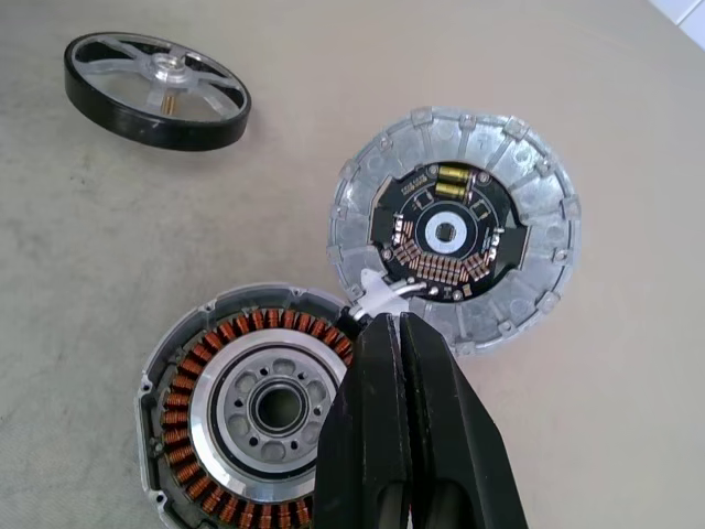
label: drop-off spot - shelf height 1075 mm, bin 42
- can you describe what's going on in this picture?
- a motor-like device has been taken apart and its round parts are spread out on a plain surface. there's a spoked wheel with a black rim, a metal casing with copper coils around a silver hub, and a round cover holding a circuit board. black gripper fingers reach in from the bottom of the view.
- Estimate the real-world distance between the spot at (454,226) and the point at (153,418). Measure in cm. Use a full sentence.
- distance from the spot at (454,226) to the point at (153,418) is roughly 12.7 cm
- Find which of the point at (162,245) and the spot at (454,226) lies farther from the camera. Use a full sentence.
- Of the point at (162,245) and the spot at (454,226), the one farther from the camera is the point at (162,245).
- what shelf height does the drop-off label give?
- the label gives a shelf height of 1075 mm.
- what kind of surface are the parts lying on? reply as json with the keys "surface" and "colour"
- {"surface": "plain, flat, slightly stained", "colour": "greyish beige"}
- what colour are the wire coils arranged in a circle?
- copper orange
